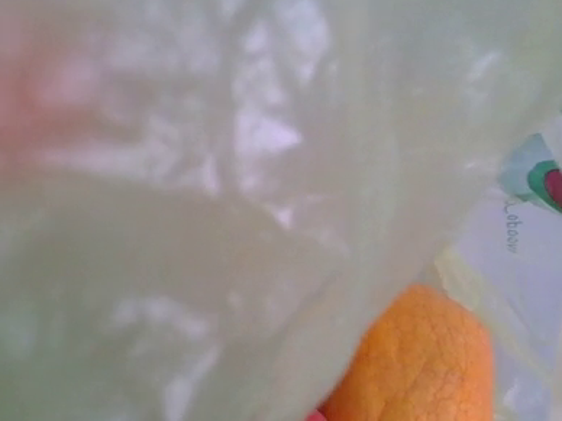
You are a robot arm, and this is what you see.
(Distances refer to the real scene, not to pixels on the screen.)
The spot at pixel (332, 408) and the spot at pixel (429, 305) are 4.5 centimeters apart.
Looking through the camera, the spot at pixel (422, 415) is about 16.2 centimeters away.
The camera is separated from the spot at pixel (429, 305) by 18.1 centimeters.
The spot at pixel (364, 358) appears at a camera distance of 16.9 centimeters.
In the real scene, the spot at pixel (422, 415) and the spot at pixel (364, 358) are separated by 2.4 centimeters, point to point.
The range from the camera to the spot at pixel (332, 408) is 16.8 centimeters.
